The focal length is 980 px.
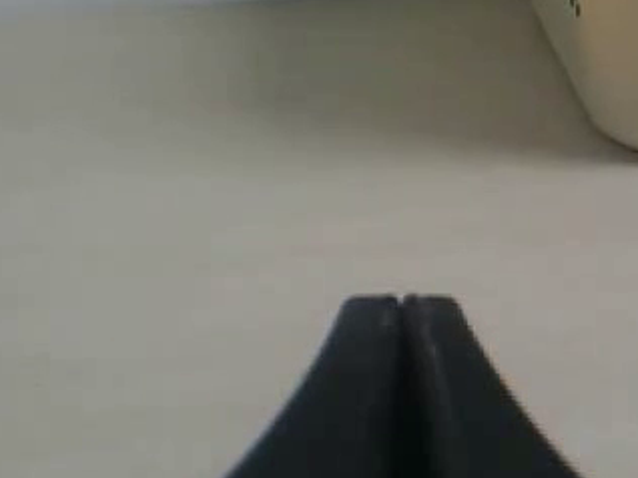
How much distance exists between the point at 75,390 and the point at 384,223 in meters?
0.15

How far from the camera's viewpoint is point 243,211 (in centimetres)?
48.3

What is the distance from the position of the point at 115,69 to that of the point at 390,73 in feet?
0.56

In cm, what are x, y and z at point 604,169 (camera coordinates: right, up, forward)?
(14.3, 3.4, 48.7)

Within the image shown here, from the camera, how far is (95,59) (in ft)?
2.06

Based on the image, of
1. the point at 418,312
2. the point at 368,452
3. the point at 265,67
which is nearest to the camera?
the point at 368,452

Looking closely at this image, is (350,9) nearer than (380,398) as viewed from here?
No

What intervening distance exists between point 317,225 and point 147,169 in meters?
0.11

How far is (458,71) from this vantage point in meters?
0.58

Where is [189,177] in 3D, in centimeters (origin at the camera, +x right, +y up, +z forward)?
(-6.6, 3.1, 51.0)

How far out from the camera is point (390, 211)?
47.3 cm

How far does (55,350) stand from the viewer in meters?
0.42

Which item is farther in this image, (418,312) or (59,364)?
(59,364)

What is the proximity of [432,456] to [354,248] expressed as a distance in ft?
1.21

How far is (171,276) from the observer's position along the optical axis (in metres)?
0.45

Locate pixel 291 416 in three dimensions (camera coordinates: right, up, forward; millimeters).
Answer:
(-2, -15, 90)

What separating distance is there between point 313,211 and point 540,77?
0.18 m

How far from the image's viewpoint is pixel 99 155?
0.53 m

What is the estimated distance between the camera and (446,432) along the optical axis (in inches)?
3.43

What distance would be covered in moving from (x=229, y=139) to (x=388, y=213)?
0.370ft

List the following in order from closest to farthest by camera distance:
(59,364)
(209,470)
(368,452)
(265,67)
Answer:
(368,452), (209,470), (59,364), (265,67)

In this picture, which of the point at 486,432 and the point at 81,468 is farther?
the point at 81,468

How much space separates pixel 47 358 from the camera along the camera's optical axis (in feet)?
1.36
